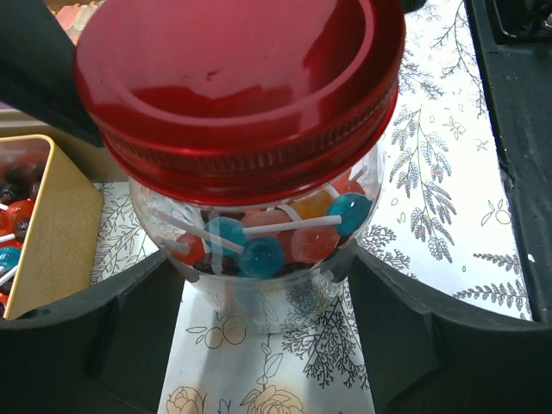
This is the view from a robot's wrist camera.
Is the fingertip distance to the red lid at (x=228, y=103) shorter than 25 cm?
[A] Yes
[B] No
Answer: [A]
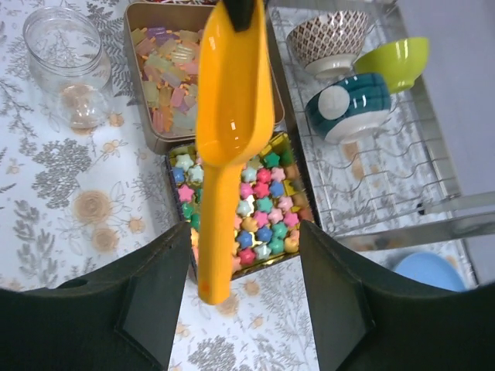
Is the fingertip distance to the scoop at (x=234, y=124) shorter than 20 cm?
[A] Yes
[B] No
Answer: [A]
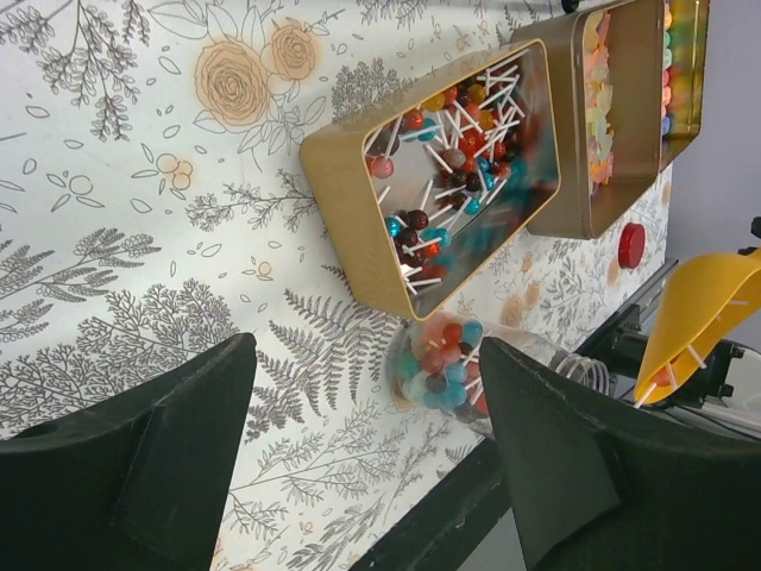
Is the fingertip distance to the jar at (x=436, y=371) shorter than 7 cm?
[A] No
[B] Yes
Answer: [A]
